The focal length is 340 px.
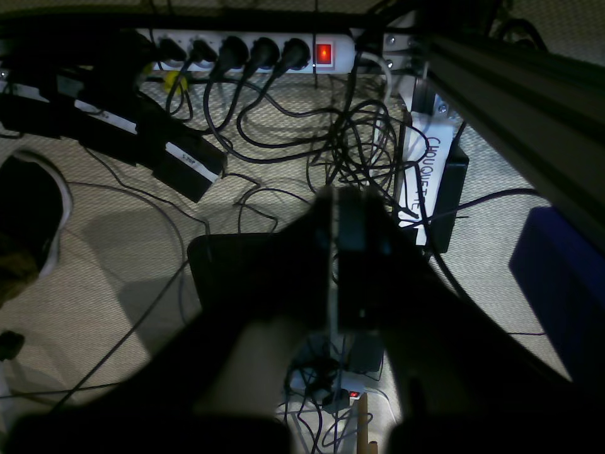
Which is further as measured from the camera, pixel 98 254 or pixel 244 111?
pixel 98 254

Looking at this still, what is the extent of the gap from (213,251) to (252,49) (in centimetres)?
37.5

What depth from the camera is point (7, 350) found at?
32.53 inches

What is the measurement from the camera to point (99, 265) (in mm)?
740

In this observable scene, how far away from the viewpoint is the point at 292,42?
0.437 m

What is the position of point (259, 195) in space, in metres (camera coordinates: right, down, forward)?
(-0.073, -0.056, 0.632)

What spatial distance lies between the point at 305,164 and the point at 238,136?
0.118 metres

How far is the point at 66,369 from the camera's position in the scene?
2.956 feet

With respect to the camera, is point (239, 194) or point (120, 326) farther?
point (120, 326)

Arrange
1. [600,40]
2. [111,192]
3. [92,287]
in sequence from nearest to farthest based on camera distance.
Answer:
[600,40]
[111,192]
[92,287]

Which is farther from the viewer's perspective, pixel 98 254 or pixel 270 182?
pixel 98 254

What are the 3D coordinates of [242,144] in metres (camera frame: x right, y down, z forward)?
(-0.097, -0.138, 0.589)

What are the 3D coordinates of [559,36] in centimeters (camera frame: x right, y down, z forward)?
(37.8, -28.2, 45.9)

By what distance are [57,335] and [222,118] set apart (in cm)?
65.9

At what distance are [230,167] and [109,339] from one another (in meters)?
0.531

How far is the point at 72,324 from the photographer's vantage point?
826 mm

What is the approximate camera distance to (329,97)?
1.722 ft

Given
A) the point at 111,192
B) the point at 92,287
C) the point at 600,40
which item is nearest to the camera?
the point at 600,40

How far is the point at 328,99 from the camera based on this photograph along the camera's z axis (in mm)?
528

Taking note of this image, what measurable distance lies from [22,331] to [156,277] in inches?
14.53

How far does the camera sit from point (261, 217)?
65.5 centimetres

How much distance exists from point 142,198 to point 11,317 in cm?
46.1

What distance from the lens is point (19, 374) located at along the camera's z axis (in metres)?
0.920
